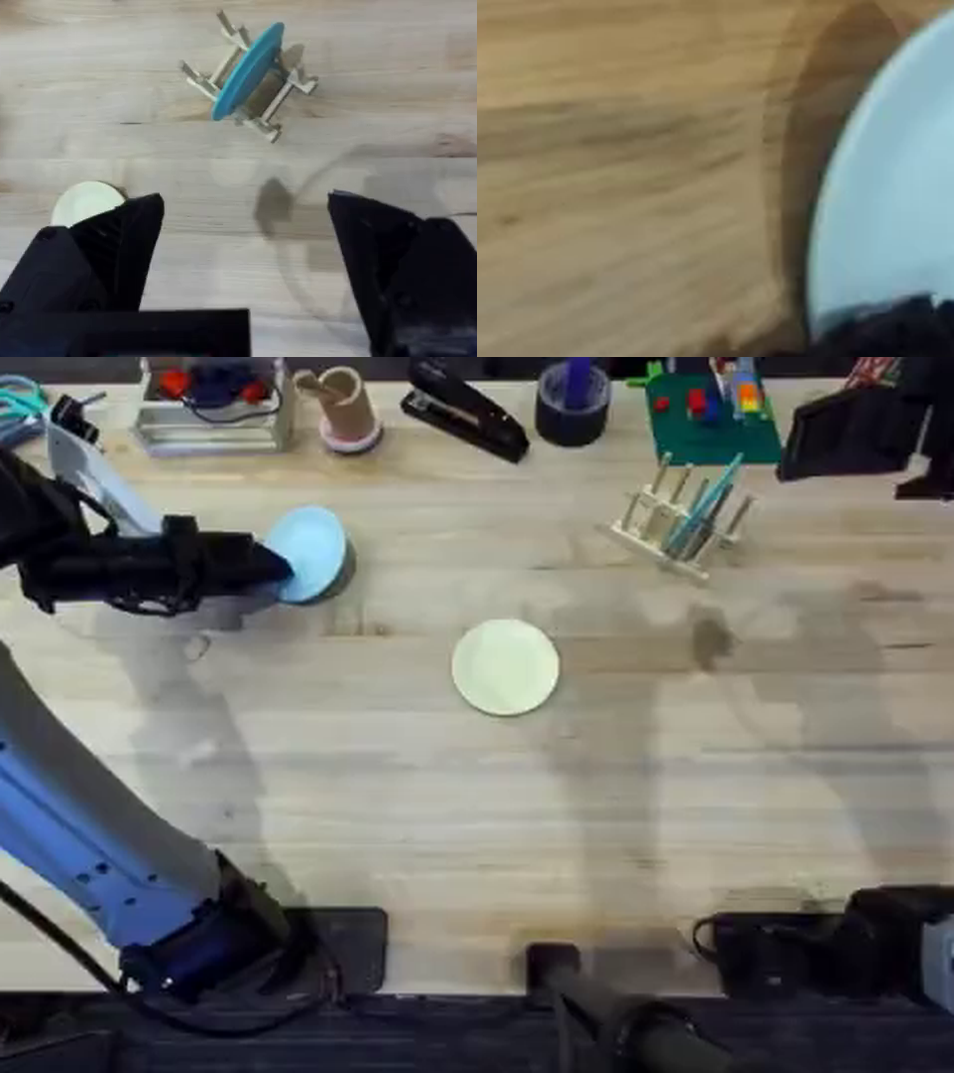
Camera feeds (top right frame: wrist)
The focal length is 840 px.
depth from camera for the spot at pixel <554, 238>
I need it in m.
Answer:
Approximately 0.134 metres.
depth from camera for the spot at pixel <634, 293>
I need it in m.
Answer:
Approximately 0.147 metres.
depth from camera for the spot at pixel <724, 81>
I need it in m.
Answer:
Approximately 0.170 metres.
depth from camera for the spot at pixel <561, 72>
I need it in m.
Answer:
Approximately 0.137 metres.
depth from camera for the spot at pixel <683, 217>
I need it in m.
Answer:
Approximately 0.158 metres.
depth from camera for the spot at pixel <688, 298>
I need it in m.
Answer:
Approximately 0.158 metres.
